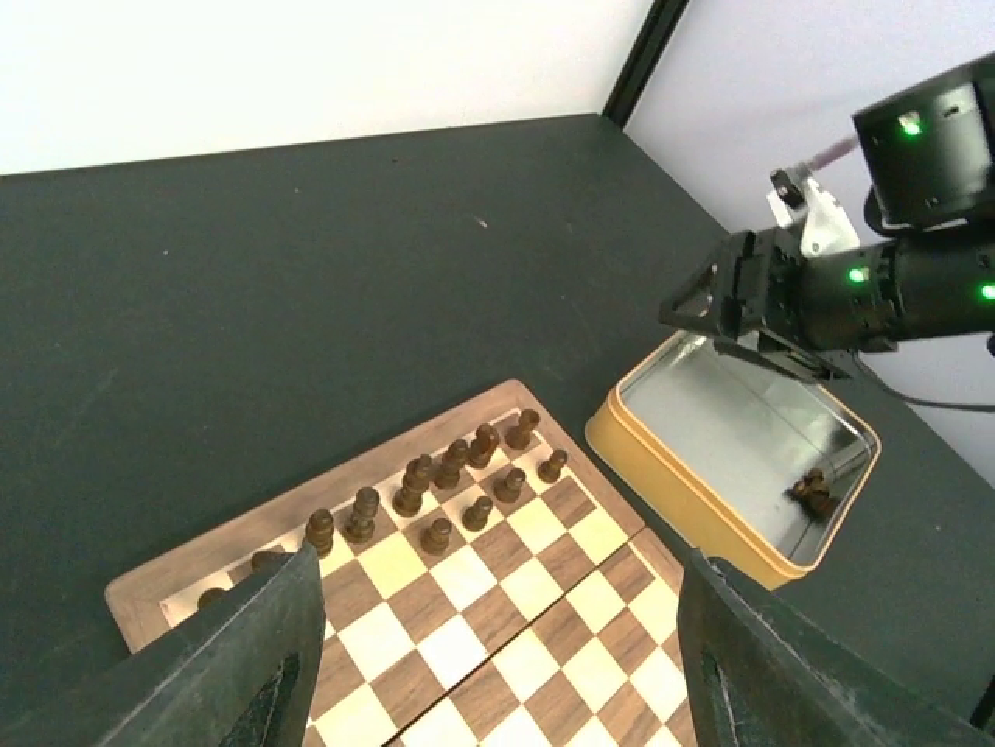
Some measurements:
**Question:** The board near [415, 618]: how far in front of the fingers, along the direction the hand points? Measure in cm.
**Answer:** 17.3

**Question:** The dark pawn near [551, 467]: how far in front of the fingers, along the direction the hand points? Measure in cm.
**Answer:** 27.0

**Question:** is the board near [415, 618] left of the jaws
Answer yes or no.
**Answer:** Yes.

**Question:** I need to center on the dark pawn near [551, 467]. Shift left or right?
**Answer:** right

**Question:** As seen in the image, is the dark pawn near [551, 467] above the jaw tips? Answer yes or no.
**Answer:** Yes.

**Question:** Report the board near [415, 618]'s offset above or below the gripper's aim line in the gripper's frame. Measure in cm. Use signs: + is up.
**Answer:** -19.4

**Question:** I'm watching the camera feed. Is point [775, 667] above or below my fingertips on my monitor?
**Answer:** Below.

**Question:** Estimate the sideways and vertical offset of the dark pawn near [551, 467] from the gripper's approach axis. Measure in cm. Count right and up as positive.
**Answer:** (2.9, -15.9)

